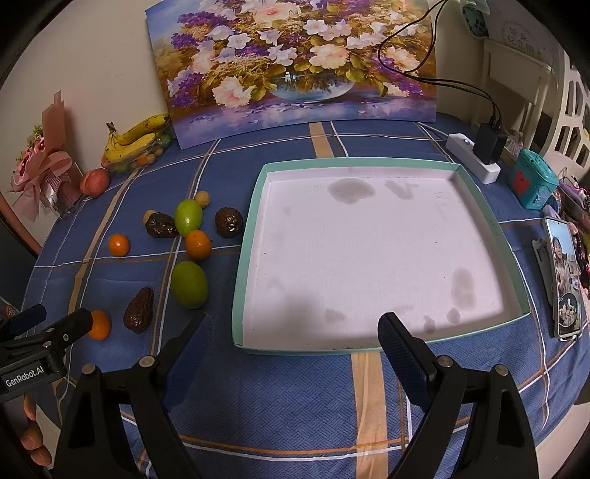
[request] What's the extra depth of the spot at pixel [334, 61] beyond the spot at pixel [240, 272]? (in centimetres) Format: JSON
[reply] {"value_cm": 10.9}
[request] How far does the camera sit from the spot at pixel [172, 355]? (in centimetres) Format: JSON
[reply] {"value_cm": 6.9}
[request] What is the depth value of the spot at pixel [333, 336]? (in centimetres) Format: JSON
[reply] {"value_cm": 18.2}
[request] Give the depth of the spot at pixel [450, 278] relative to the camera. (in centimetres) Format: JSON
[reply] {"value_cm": 19.1}
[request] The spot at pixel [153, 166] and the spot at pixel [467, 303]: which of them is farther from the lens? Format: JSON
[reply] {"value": "spot at pixel [153, 166]"}
